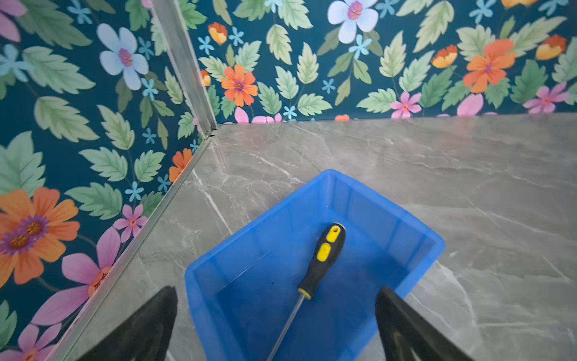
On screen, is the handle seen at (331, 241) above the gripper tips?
Yes.

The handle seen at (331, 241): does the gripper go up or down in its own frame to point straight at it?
In the gripper's frame, pointing straight at the handle seen at (331, 241) requires the gripper to move down.

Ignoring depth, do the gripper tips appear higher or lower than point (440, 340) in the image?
In the image, the gripper tips appear higher than point (440, 340).

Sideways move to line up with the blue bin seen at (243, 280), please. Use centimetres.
The lateral move that lines the hand up with the blue bin seen at (243, 280) is 4 cm to the left.

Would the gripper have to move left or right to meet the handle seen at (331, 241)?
Horizontally, the handle seen at (331, 241) is offset from the gripper to the right.

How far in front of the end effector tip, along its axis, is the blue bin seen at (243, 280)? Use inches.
The approach-axis offset between the TCP and the blue bin seen at (243, 280) is 4 in.

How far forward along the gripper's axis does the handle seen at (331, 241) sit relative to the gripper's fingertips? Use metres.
Along the tool axis, the handle seen at (331, 241) sits beyond the tool tip by 0.11 m.

